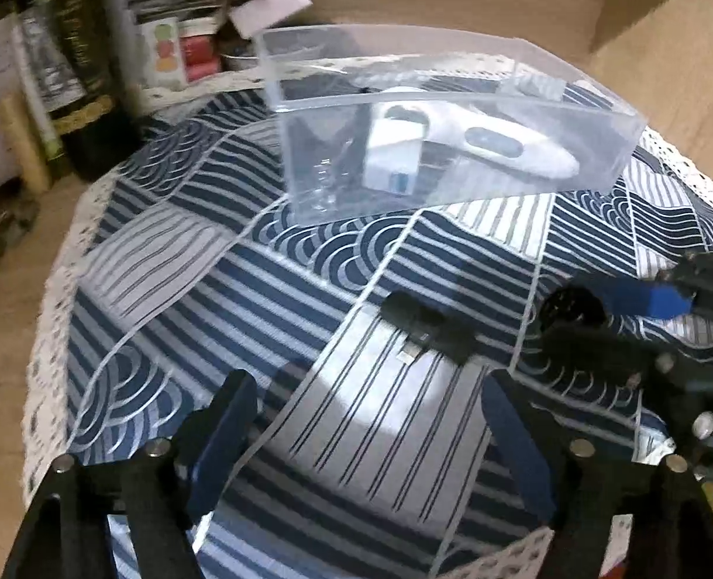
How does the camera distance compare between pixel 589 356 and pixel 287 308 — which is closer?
pixel 589 356

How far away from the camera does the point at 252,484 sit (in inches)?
4.22

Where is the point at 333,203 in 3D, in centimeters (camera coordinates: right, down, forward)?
(-1.2, -4.4, 17.7)

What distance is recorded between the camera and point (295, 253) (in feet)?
0.57

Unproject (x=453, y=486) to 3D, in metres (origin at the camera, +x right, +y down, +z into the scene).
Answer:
(0.034, 0.071, 0.111)

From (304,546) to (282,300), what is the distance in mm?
103

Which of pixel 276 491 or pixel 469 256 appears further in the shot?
pixel 469 256

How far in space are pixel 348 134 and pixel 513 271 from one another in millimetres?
108

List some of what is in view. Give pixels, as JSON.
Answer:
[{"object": "dark glass wine bottle", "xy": [68, 49]}]

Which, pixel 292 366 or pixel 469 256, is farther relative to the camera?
pixel 469 256

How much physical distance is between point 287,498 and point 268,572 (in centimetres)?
2.9

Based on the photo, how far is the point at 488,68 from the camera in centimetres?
29.9

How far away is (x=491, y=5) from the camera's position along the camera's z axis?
0.33 m

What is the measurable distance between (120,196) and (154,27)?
14.9 centimetres

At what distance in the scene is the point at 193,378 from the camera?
5.08 inches

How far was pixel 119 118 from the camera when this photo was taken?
0.21m

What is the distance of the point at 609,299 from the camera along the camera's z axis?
0.412 feet

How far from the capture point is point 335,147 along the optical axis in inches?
5.89
